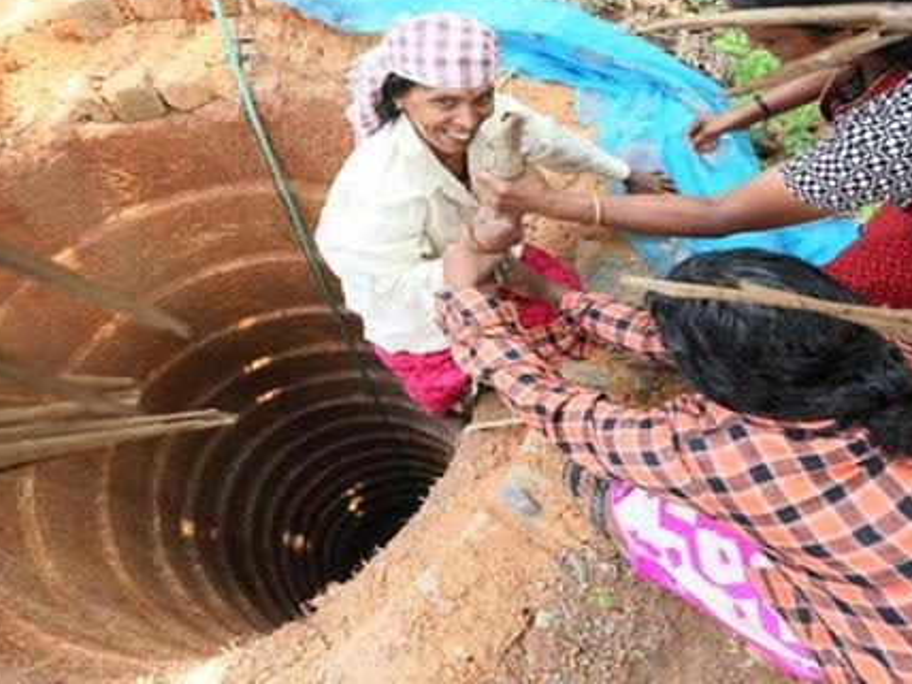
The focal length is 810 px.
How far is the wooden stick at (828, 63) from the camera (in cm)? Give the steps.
Opposite edges: (742, 95), (892, 32)
Actual size ≈ 15.8 cm
Size in the image = √((892 - 742)² + (95 - 32)²) = 163 px
Depth = focal length · actual size / size in the image = 810 · 15.8 / 163 = 78.5 cm
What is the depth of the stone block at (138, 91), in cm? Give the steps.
Opposite edges: (118, 71), (144, 120)
Actual size ≈ 26.4 cm
Size in the image = √((144 - 118)² + (120 - 71)²) = 55 px
Depth = focal length · actual size / size in the image = 810 · 26.4 / 55 = 388.8 cm
